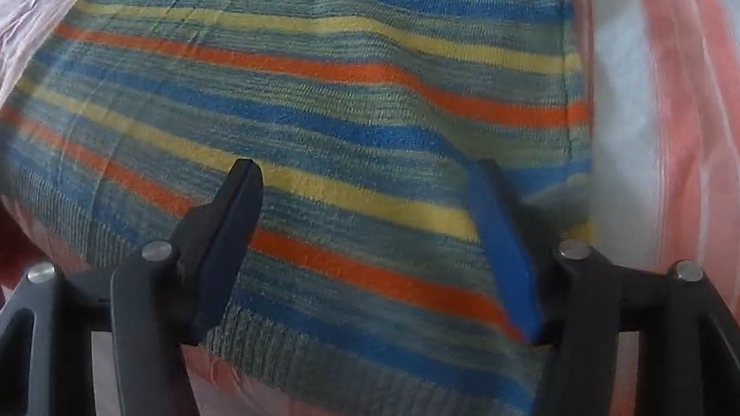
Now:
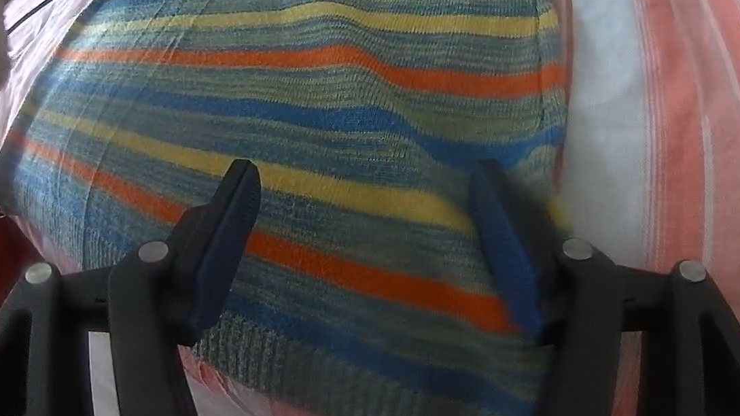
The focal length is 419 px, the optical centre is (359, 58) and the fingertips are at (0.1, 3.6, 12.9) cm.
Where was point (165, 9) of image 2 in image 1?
out of view
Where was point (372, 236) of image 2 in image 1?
[413, 249]
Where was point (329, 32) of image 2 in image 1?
[369, 49]
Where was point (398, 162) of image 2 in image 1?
[438, 181]
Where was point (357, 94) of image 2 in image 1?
[399, 114]
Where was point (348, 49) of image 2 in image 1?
[388, 68]
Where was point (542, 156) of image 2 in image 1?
[569, 185]
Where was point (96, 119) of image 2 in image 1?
[107, 107]
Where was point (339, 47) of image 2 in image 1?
[379, 66]
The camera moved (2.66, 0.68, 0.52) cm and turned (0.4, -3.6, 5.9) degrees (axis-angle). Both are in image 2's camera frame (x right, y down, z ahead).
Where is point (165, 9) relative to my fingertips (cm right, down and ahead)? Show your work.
Match in image 1: out of view, so can't triangulate
Estimated depth ~ 25.4 cm
Right of the camera ~ -12.8 cm
Down from the camera ~ -3.2 cm
From the fingertips = (right, down, depth) - fingertips = (-12.8, -3.2, 25.4) - (0.1, 3.6, 12.9) = (-12.9, -6.8, 12.5) cm
Between the fingers? no
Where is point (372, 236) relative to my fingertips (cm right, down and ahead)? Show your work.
Match in image 1: (413, 249)
Lens distortion: large, but it has little effect on this depth
Without the rotation = (413, 249) rotated by (-0.4, 3.6, -5.9) degrees = (460, 247)
Disparity in x = 460 - 372 = 88 px
Pixels from centre = 460 - 359 = 101 px
Depth = (focal length * move right - pixels from centre * move ahead) / disparity = (419 * 2.66 - 101 * 0.52) / 88 = (1114.54 - 52.52) / 88 = 1062.02 / 88 = 12.1 cm
Right of the camera ~ 0.4 cm
Down from the camera ~ 5.4 cm
From the fingertips = (right, down, depth) - fingertips = (0.4, 5.4, 12.1) - (0.1, 3.6, 12.9) = (0.3, 1.8, -0.8) cm
Between the fingers? maybe
